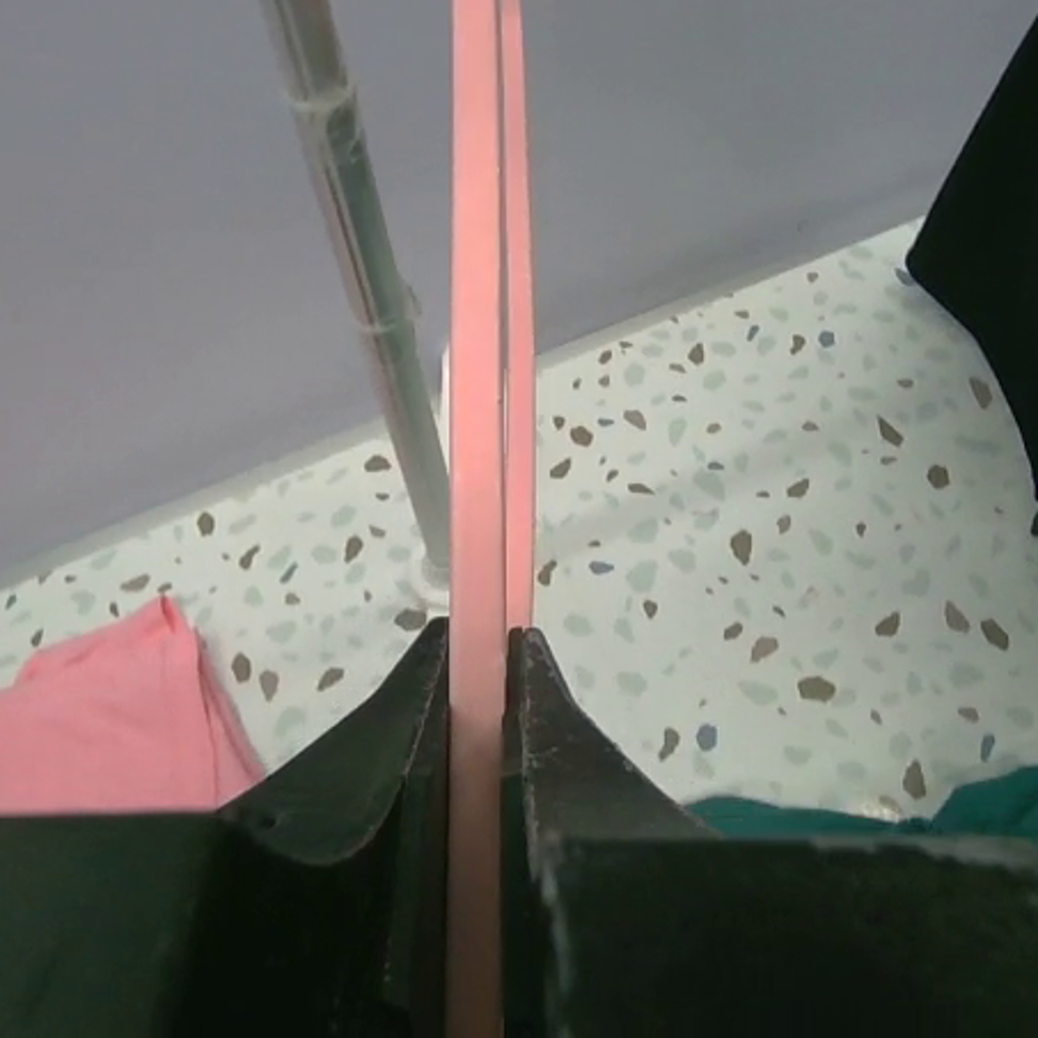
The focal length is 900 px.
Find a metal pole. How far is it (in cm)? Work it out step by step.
Location: (388, 299)
Endpoints: (337, 260), (390, 245)
Span in pixels = sqrt((390 - 337)^2 + (260 - 245)^2) = 55 px
True span ≈ 2.0 cm
Distance from the camera = focal length * true span / span in pixels = 900 * 2.0 / 55 = 32.7 cm
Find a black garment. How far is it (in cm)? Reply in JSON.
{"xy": [1018, 248], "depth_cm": 54.3}
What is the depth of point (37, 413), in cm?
55.6
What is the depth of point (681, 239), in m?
0.667
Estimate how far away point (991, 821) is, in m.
0.432
